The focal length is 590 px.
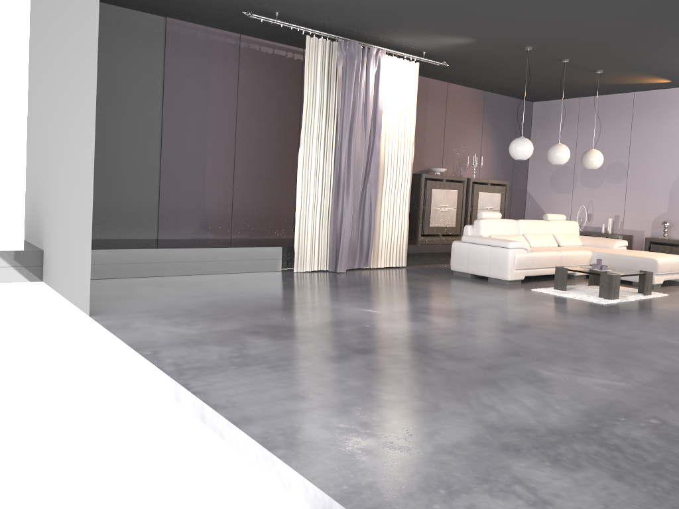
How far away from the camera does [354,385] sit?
3080 mm

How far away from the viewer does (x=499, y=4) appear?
5985 millimetres

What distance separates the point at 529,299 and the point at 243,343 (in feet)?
11.4

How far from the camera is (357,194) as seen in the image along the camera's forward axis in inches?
293

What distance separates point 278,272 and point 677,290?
5.04m

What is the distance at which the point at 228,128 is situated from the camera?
304 inches

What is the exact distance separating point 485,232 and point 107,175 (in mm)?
4744

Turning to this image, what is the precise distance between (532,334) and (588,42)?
14.2 ft

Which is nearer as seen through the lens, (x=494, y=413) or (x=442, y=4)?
(x=494, y=413)

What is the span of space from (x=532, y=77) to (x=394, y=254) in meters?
3.80

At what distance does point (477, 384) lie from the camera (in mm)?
3218

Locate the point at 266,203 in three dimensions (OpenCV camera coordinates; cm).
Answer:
(-101, -30, 815)

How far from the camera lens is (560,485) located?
6.92 ft

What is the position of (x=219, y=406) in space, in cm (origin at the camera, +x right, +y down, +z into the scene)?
(-55, 83, 268)

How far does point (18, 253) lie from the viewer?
17.8 ft

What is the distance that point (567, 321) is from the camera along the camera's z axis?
5.07 m

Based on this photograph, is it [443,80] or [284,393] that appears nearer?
[284,393]

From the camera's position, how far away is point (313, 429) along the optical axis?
8.15 feet

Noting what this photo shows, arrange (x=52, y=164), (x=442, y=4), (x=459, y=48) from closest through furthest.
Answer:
(x=52, y=164) < (x=442, y=4) < (x=459, y=48)

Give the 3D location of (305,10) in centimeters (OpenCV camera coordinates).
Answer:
(-38, -239, 655)

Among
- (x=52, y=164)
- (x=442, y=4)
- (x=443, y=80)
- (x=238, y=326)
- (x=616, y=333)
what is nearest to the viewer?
(x=238, y=326)

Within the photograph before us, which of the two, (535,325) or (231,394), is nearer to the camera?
(231,394)

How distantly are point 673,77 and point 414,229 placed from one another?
177 inches
